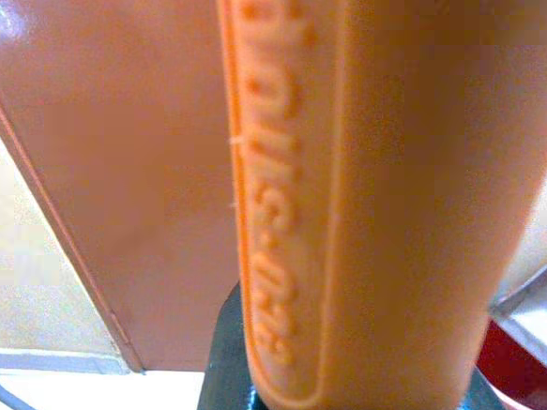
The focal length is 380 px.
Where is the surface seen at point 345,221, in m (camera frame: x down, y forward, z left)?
(0.002, 0.051, -0.010)

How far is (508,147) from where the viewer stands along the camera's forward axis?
4.5cm

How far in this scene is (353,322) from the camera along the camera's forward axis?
56 mm

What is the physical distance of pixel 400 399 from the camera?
0.060 m

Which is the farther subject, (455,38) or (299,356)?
(299,356)

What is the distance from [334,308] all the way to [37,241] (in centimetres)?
104.2

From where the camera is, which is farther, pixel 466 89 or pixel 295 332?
pixel 295 332

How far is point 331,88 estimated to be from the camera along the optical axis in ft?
0.150

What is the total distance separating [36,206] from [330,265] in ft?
3.235

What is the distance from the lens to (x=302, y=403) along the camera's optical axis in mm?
65

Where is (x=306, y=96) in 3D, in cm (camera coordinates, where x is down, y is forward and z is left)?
(-1.4, 4.8, -0.4)

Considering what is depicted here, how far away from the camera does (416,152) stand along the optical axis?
0.147 feet

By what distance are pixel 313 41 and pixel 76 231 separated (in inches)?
37.53

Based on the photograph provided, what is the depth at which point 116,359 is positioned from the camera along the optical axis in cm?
112.8

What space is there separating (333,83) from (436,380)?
1.89 inches

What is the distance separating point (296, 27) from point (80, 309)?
3.822ft

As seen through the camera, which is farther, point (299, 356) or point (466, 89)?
point (299, 356)

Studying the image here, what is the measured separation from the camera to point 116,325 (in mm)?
1033

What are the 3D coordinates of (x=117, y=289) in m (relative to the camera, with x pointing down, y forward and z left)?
(0.208, 0.950, 0.383)

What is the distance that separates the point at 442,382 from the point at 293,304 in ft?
0.088

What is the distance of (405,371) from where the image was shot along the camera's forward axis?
5.7cm
